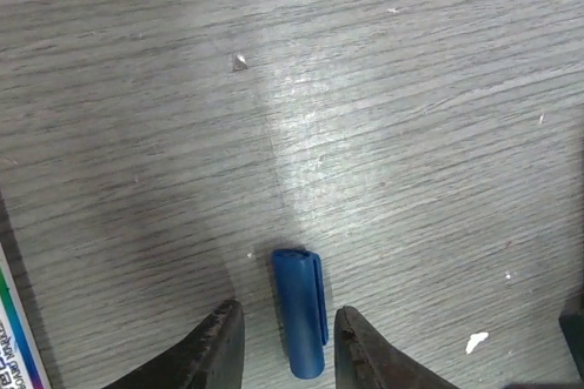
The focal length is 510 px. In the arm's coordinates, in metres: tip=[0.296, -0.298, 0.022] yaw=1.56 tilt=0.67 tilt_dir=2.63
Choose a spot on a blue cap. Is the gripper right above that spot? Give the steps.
Blue cap: at (296, 262)
Going straight down, the gripper lands at: (285, 314)
Gap right in the picture ~ 0.002 m
Gap up in the picture ~ 0.017 m
Picture right, in the arm's axes = (cos(yaw), sin(yaw)) = (cos(1.56), sin(1.56)) = (0.011, 1.000)
Picture up, in the arm's axes = (-sin(yaw), cos(yaw)) = (-1.000, 0.011)
Move = gap right * picture right + gap up * picture up = 0.002 * (0.011, 1.000) + 0.017 * (-1.000, 0.011) = (-0.017, 0.002) m
Target = tip + move = (0.296, -0.298) + (-0.017, 0.002) = (0.279, -0.296) m
Length of the move = sqrt((-0.017)**2 + 0.002**2) = 0.017 m
Lined up (within 0.02 m)? 0.017 < 0.02, so yes
